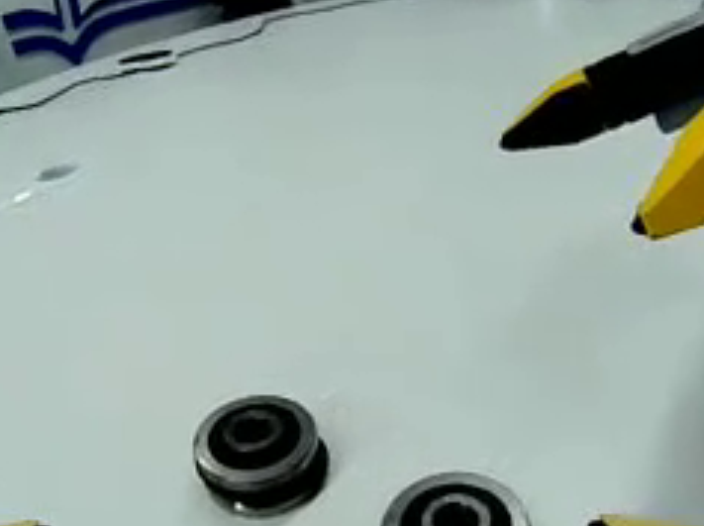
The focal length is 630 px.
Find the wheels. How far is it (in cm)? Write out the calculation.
Location: (259, 450)
Edges: (200, 474), (317, 430)
Span in the image = √((317 − 200)² + (474 − 430)²) = 125 px
Physical span ≈ 4.1 cm
Depth = focal length × physical span ÷ span in the image = 630 × 4.1 ÷ 125 = 20.7 cm
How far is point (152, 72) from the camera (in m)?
0.91
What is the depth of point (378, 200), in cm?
39.8
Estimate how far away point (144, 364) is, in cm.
27.4
